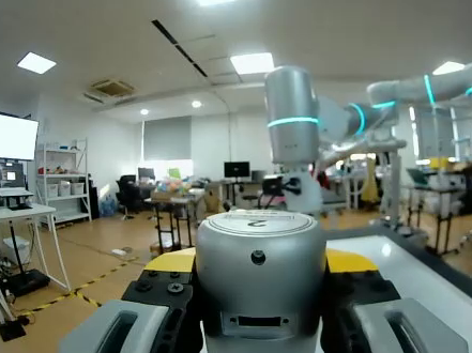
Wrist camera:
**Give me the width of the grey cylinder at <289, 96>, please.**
Around 9.7cm

